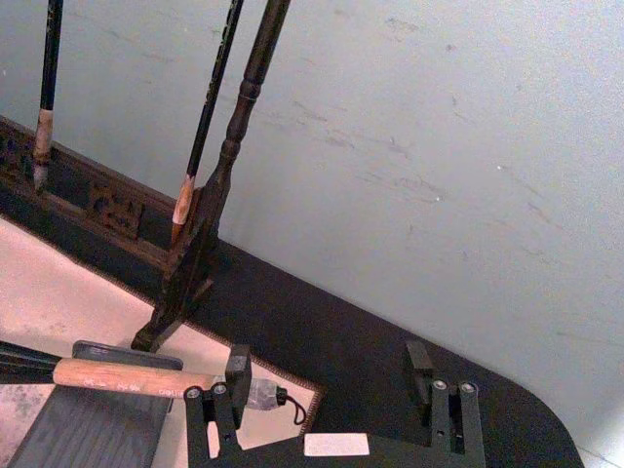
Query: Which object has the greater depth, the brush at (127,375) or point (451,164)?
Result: Point (451,164).
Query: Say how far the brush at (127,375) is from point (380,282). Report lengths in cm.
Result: 30.8 centimeters.
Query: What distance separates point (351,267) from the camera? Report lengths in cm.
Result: 45.0 centimeters.
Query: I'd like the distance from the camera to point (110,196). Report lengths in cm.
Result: 29.9 centimeters.
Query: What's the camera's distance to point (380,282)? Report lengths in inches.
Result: 17.6 inches.
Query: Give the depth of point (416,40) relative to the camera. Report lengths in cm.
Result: 35.2 centimeters.
